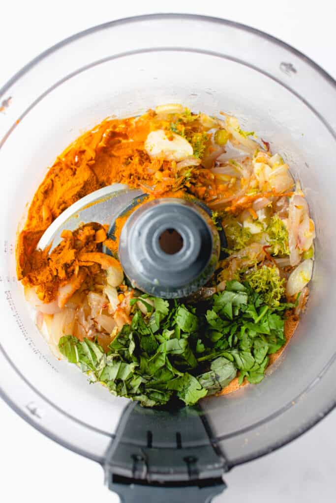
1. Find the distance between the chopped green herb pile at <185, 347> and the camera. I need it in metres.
~0.375 metres
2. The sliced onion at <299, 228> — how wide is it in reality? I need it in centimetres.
~1.4 centimetres
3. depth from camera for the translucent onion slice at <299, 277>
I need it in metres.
~0.396 metres
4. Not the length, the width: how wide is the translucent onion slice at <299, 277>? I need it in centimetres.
~1.1 centimetres
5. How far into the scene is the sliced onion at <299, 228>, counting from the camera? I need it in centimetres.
~39.5 centimetres
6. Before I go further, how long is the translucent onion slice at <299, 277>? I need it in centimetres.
~2.3 centimetres
